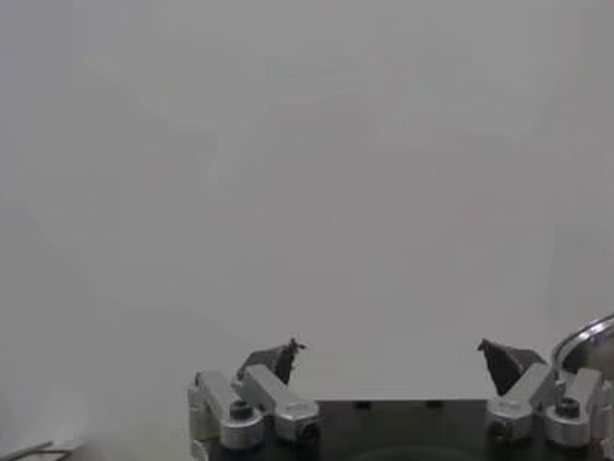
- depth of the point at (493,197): 68 centimetres
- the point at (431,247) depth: 69 centimetres
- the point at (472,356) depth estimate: 68 centimetres
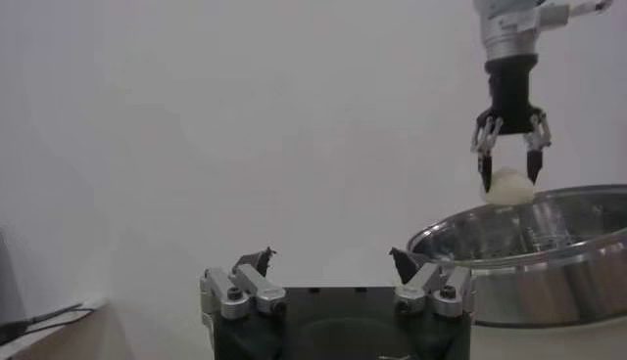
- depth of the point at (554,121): 75 centimetres
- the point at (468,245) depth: 54 centimetres
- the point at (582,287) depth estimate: 30 centimetres
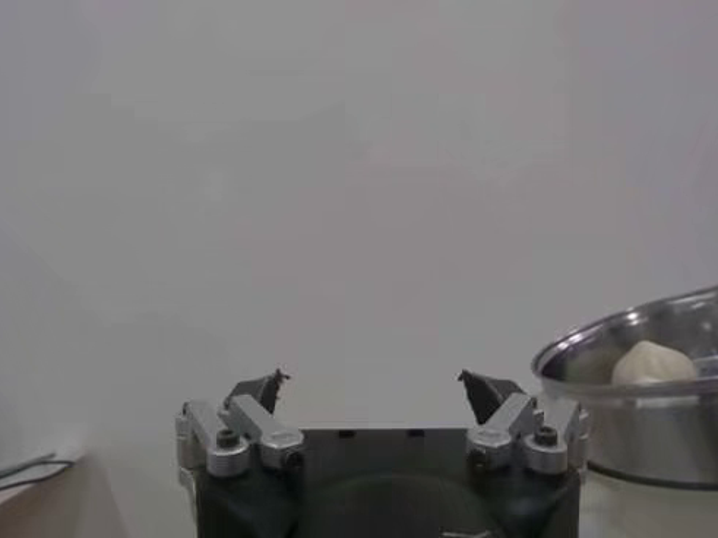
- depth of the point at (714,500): 32 centimetres
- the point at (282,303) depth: 72 centimetres
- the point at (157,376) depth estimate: 72 centimetres
